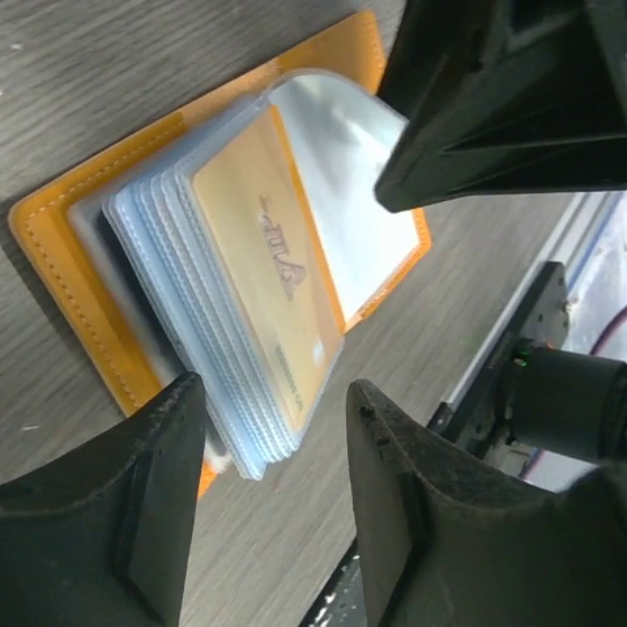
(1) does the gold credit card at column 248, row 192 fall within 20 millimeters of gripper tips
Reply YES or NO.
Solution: NO
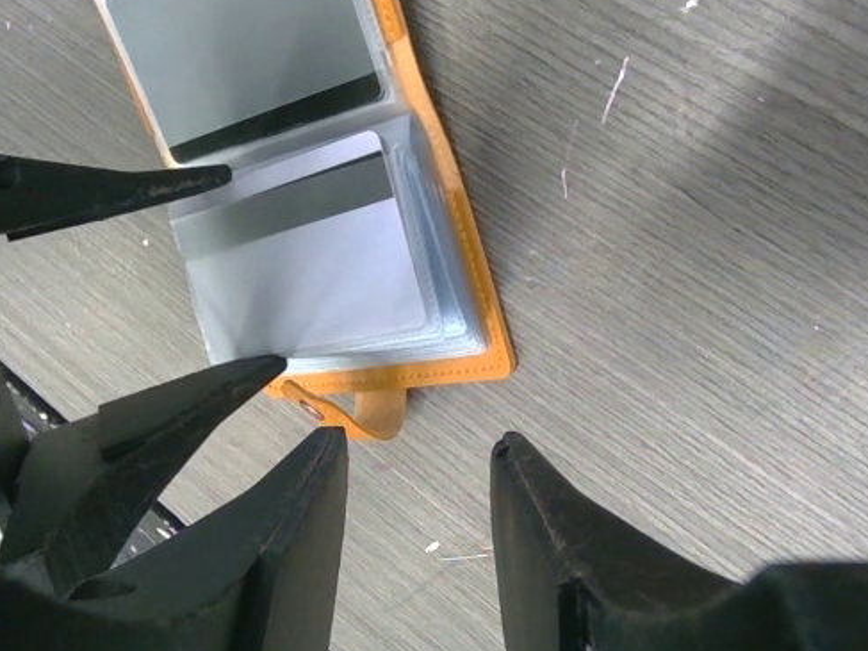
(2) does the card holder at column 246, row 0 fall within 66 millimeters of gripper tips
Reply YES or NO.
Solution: NO
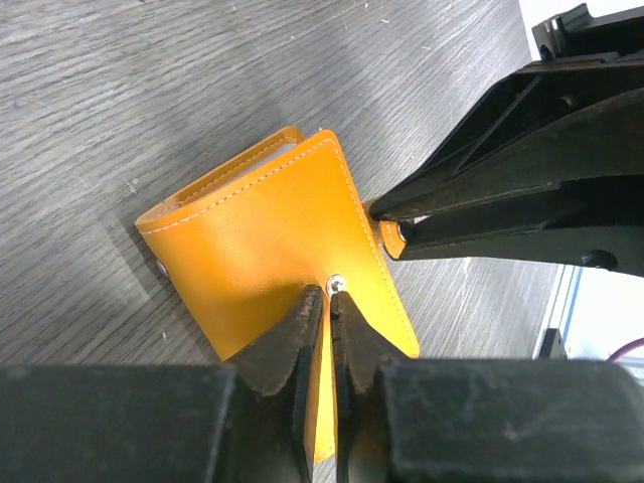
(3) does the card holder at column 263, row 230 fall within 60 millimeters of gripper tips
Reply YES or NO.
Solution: YES
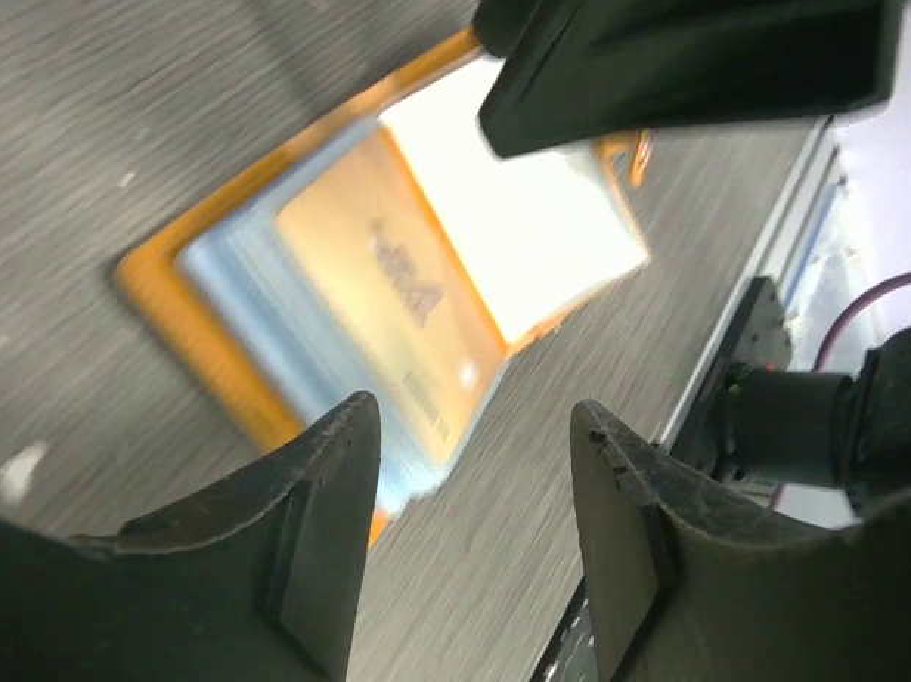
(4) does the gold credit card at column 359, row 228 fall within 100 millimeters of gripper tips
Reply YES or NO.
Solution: YES
